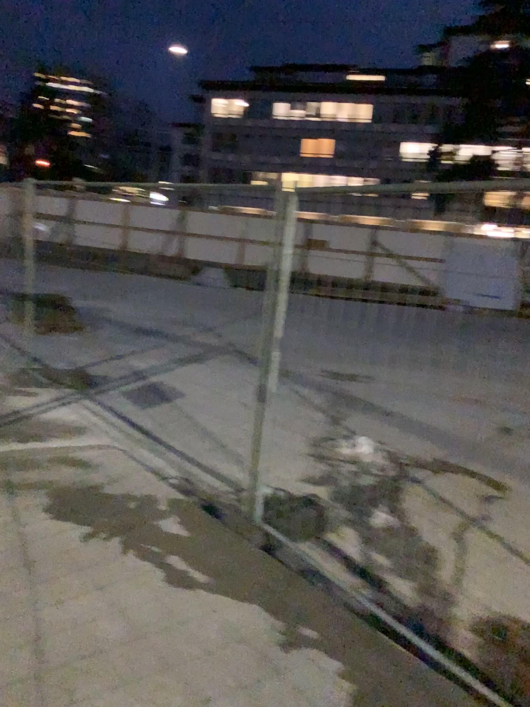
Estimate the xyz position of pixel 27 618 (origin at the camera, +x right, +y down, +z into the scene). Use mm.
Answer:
(-914, 1055, 2268)

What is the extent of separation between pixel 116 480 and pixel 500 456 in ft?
10.0

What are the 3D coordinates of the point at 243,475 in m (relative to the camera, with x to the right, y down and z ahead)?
(-0.14, 0.89, 4.03)

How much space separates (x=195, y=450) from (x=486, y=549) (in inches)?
81.5

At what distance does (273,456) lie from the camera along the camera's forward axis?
4480mm

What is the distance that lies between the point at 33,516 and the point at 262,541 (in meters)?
1.25

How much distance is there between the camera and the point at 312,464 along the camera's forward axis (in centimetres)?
439

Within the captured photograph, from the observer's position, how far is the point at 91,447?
4324 mm

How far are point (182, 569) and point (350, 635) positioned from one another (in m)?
0.82

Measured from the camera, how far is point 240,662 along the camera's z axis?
2.11 meters

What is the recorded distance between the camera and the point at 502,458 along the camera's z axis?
4.76 m

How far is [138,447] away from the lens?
14.4 ft

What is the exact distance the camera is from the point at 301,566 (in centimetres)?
290

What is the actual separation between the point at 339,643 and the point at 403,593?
73 centimetres

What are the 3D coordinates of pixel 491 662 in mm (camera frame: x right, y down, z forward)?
(968, 1349, 2496)

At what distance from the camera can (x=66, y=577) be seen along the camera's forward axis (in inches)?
102

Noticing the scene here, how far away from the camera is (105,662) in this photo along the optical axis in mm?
2049
